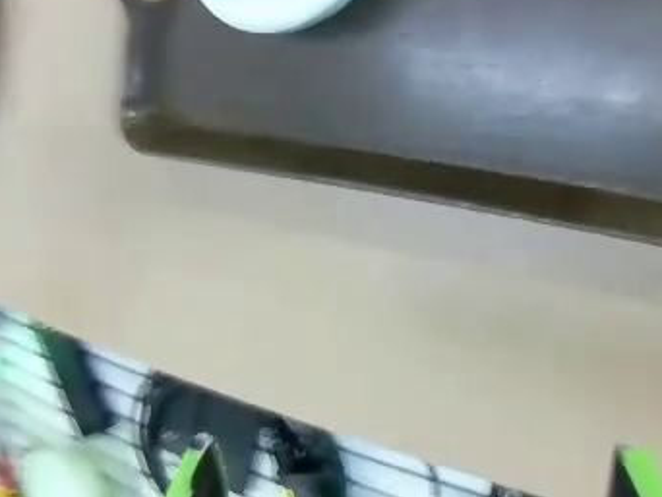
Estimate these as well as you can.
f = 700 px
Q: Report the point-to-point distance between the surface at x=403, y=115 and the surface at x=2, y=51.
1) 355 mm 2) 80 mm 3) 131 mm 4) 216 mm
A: 1) 355 mm
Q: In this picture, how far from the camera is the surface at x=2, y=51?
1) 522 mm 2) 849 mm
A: 1) 522 mm
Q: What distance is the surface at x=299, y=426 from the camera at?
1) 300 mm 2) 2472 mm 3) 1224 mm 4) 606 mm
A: 4) 606 mm
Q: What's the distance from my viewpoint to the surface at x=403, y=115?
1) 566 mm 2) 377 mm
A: 2) 377 mm
